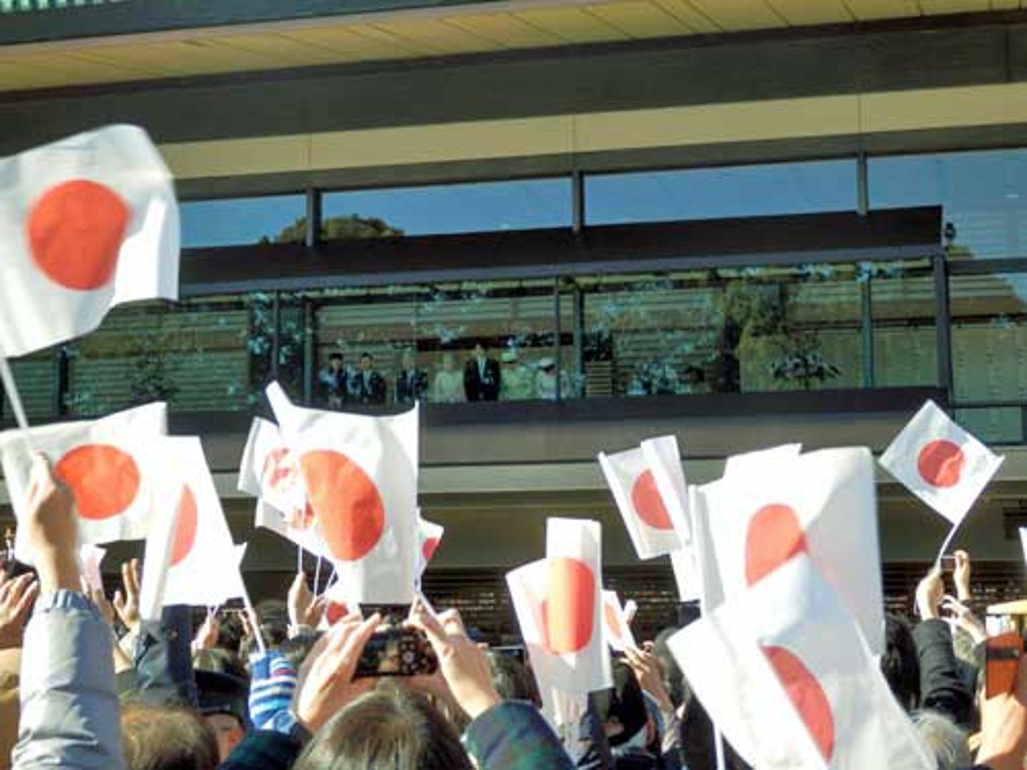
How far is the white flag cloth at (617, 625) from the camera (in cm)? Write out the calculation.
Edge pixels: (605, 590), (624, 652)
True span ≈ 28.9 cm
Span in the image = √((624 - 605)² + (652 - 590)²) = 65 px
Focal length ≈ 1850 px
Depth = focal length × true span / span in the image = 1850 × 28.9 / 65 = 822.5 cm
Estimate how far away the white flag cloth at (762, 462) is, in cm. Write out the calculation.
Edge pixels: (723, 469), (802, 447)
True span ≈ 34.1 cm
Span in the image = √((802 - 723)² + (469 - 447)²) = 82 px
Depth = focal length × true span / span in the image = 1850 × 34.1 / 82 = 769.3 cm
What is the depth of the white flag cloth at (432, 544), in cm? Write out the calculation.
Edge pixels: (420, 517), (423, 574)
True span ≈ 34.9 cm
Span in the image = √((423 - 420)² + (574 - 517)²) = 57 px
Depth = focal length × true span / span in the image = 1850 × 34.9 / 57 = 1132.7 cm
